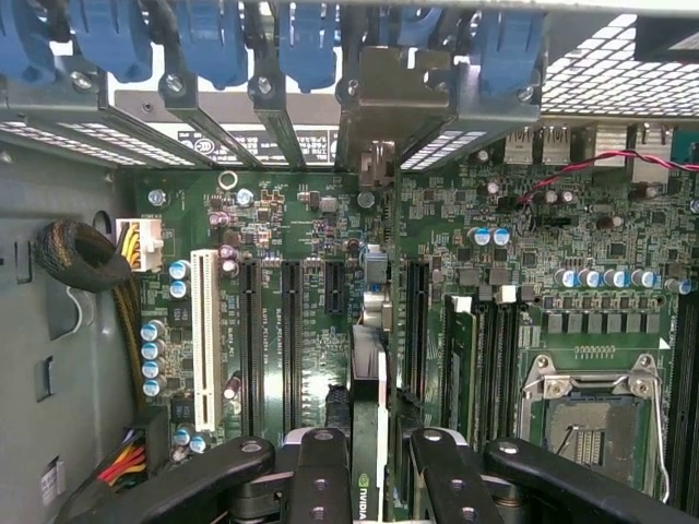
The camera depth at the spot at pixel (344,105) is 10.2cm.
The distance between the lens and the spot at pixel (341,324) is 21.6cm.
The spot at pixel (344,105) and the spot at pixel (341,324) are 13.3cm apart.
The distance of the spot at pixel (98,281) from the spot at pixel (638,202) is about 25.0cm.
The camera is separated from the spot at pixel (98,281) by 15.4cm.
The distance separating the spot at pixel (329,212) and the spot at pixel (677,275) is roughly 18.4cm.
The z-distance from the camera to the spot at pixel (329,212) is 21.0cm.
